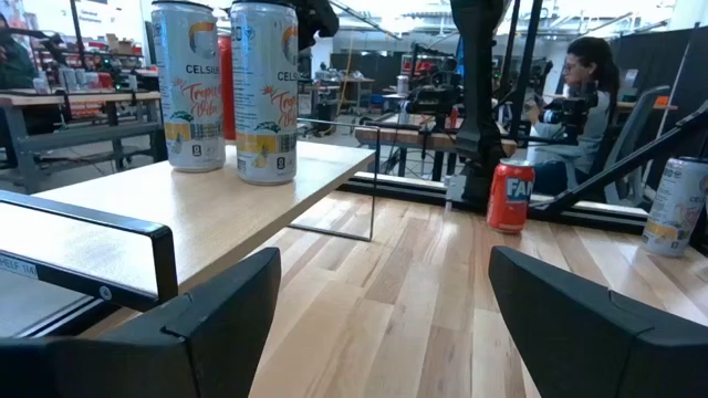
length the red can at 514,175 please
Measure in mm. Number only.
130
